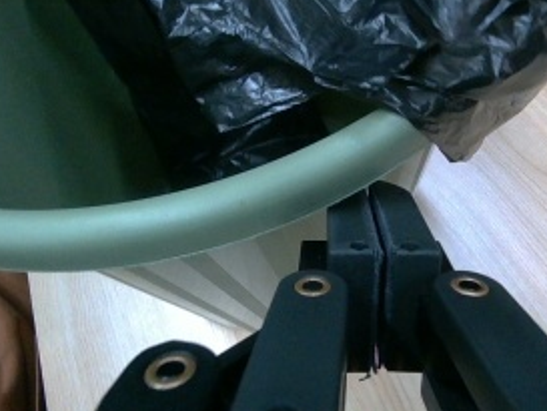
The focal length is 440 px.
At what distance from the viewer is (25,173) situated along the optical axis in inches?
7.50

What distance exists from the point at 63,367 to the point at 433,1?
0.944 feet

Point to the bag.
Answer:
(349, 27)

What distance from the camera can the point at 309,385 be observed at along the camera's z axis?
0.053 meters

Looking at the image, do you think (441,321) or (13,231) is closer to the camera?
(441,321)

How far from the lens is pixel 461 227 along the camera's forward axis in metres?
0.268

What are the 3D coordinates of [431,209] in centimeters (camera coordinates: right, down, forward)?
(10.5, 0.3, 27.8)

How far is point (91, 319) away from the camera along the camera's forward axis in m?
0.289

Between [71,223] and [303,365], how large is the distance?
0.193 feet

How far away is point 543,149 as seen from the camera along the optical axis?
0.282 meters

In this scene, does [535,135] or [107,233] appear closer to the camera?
[107,233]

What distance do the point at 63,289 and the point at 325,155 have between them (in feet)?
0.876

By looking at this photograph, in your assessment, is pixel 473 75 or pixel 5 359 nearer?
pixel 473 75

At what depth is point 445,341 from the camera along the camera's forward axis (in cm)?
6.4

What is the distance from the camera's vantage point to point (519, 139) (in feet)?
0.949

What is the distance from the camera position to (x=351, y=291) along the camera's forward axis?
80 millimetres

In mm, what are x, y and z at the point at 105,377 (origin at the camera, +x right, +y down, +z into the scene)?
(-98, 102, 269)
